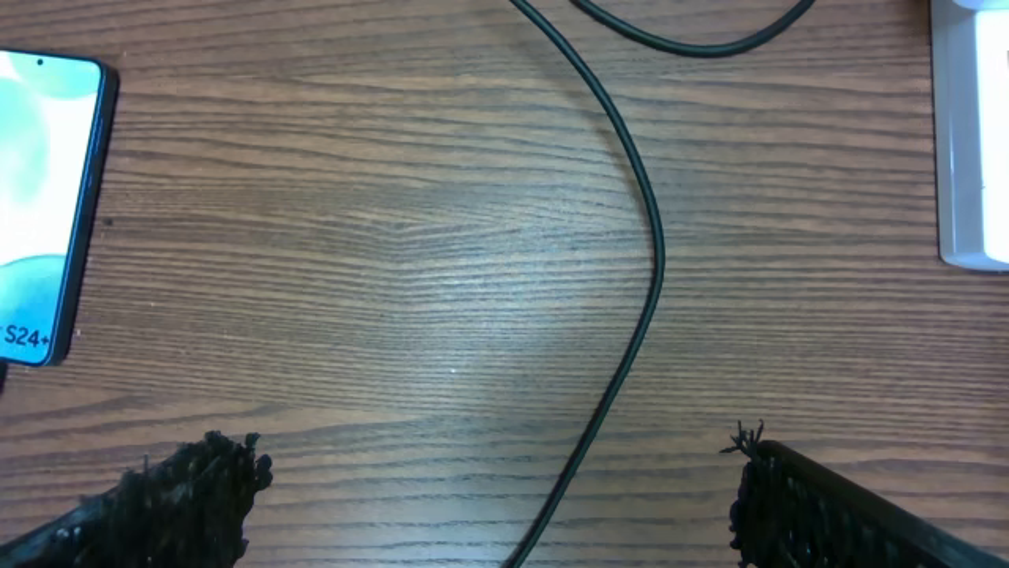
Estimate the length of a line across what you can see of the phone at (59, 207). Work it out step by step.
True size ~ 15.7 cm
Edge pixels: (59, 56), (59, 363)
Size in pixels = 363 - 56 = 307 px
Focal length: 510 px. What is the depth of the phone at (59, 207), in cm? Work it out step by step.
Depth = focal length * true size / size in pixels = 510 * 15.7 / 307 = 26.1 cm
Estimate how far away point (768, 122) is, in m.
0.233
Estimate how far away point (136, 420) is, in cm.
25.5
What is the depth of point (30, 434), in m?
0.260
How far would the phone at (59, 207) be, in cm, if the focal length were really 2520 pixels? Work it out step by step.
Depth = focal length * true size / size in pixels = 2520 * 15.7 / 307 = 128.9 cm
